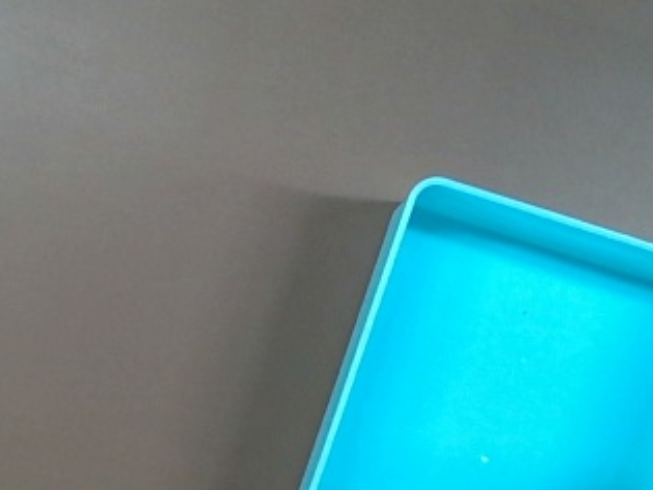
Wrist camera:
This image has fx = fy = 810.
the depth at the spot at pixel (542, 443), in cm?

55.1 centimetres.

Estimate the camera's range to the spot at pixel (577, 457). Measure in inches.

21.8 inches.

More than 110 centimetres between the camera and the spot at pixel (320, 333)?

No.

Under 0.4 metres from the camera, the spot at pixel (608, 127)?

No.

